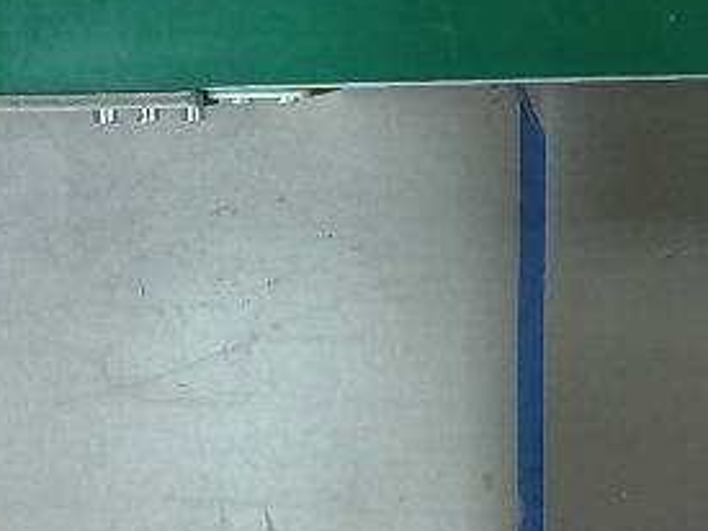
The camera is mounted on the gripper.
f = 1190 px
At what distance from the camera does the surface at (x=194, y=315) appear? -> About 48.2 centimeters.
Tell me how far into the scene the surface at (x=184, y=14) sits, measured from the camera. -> About 38.8 centimeters.
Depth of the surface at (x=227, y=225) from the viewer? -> About 47.4 centimeters.
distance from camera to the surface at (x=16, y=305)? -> About 48.8 centimeters.
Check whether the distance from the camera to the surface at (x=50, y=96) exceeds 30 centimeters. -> Yes.
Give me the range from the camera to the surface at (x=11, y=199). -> About 48.1 centimeters.
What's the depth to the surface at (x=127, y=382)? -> About 48.9 centimeters.
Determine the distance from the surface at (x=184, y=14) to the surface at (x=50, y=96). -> About 5.2 centimeters.
